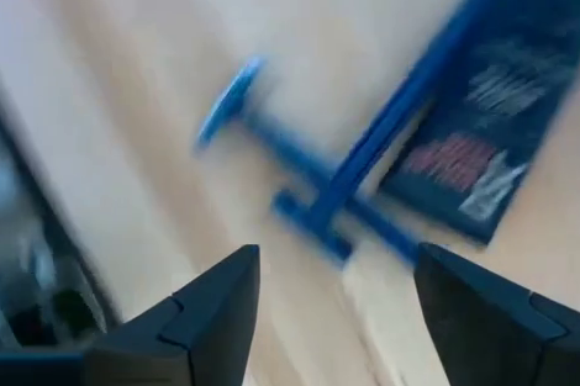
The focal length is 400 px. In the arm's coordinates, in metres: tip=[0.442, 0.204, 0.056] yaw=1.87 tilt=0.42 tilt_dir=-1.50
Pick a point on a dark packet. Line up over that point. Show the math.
Dark packet: pixel (455, 174)
Where the gripper would land: (394, 211)
Gap right in the image ≈ 0.021 m
Gap up in the image ≈ 0.019 m
Image right, in the arm's axes = (cos(yaw), sin(yaw)) = (cos(1.87), sin(1.87)) = (-0.295, 0.956)
Image up, in the arm's axes = (-sin(yaw), cos(yaw)) = (-0.956, -0.295)
Move = gap right · image right + gap up · image up = 0.021 · (-0.295, 0.956) + 0.019 · (-0.956, -0.295) = (-0.024, 0.014) m
New position = tip + move = (0.442, 0.204) + (-0.024, 0.014) = (0.418, 0.218) m
Distance to move = √((-0.024)² + 0.014²) = 0.028 m
Lined up before moving (within 0.02 m)? 0.028 ≥ 0.02, so no
